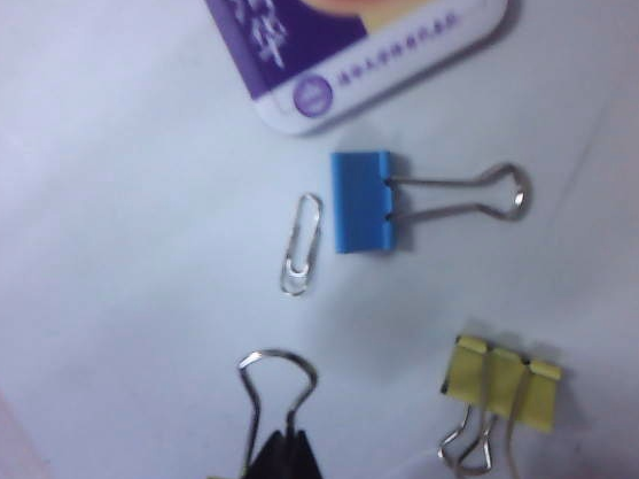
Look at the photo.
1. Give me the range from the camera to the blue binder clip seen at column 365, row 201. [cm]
13.2 cm.
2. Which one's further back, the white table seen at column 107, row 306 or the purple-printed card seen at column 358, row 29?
The white table.
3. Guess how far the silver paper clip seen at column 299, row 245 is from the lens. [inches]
5.7 in.
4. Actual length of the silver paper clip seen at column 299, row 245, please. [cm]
2.9 cm.
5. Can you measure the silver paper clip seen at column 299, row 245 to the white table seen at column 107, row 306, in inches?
2.5 in.
